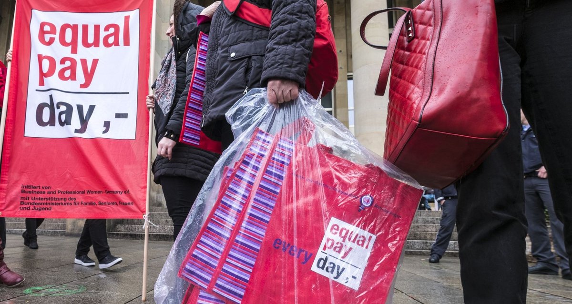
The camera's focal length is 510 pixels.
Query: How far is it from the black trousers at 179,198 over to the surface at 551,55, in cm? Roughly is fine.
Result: Straight line: 172 centimeters.
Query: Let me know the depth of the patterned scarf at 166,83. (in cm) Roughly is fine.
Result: The patterned scarf at 166,83 sits about 271 centimeters away.
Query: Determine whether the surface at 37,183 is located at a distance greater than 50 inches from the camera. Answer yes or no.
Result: yes
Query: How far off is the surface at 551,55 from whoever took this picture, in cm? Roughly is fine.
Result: Maybe 171 centimeters.
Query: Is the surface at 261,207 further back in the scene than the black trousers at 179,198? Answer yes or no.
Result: no
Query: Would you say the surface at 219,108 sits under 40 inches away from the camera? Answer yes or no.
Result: no
